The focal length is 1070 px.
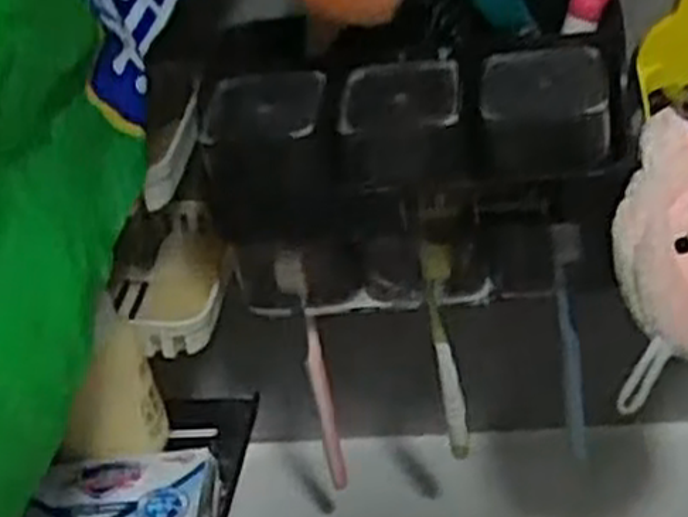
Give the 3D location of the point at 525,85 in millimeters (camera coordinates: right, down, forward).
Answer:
(93, -88, 547)

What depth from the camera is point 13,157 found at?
0.881 ft

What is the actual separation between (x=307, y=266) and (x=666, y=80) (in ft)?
0.814

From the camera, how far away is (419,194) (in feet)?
1.780

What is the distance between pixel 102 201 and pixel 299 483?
0.504 metres

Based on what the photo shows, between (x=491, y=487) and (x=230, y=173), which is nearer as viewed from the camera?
(x=230, y=173)

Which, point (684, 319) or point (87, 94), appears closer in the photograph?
point (87, 94)

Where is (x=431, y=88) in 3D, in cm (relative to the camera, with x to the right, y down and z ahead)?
(4.6, -8.9, 57.1)

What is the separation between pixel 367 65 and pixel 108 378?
213 mm

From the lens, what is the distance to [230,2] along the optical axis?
74.9 cm

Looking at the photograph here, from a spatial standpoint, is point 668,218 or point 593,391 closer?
point 668,218

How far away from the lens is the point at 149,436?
586 mm

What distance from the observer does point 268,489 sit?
764mm

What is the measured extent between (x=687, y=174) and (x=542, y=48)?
103 mm

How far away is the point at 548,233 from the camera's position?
55.9 centimetres

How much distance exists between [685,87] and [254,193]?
28.1 centimetres

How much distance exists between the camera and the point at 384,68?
0.582 m

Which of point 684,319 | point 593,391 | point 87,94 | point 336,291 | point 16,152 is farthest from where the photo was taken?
point 593,391

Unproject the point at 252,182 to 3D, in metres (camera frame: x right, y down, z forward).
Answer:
(-0.044, -0.037, 0.533)

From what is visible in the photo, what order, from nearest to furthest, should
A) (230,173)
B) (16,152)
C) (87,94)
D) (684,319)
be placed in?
1. (16,152)
2. (87,94)
3. (684,319)
4. (230,173)

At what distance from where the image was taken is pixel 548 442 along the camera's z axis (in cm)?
77.3

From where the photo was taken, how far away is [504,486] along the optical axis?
2.467 ft

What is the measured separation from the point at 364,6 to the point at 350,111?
62mm
